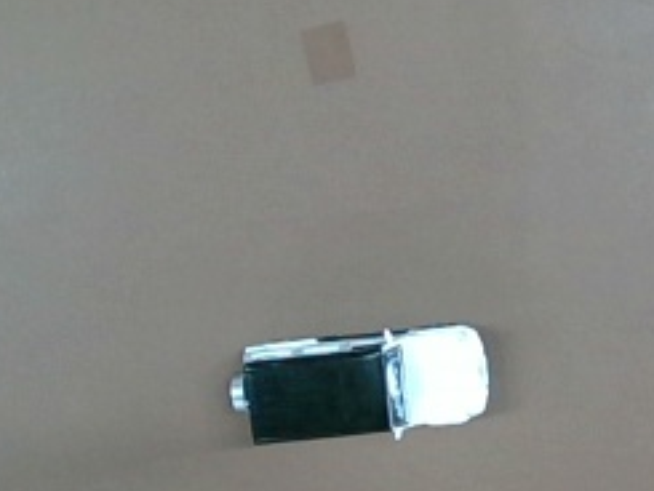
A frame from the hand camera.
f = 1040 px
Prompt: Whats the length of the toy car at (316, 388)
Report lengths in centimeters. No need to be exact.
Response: 13 centimeters.

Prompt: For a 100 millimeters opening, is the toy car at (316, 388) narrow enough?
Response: Yes.

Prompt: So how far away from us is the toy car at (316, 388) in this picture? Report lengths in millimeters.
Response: 528 millimeters.

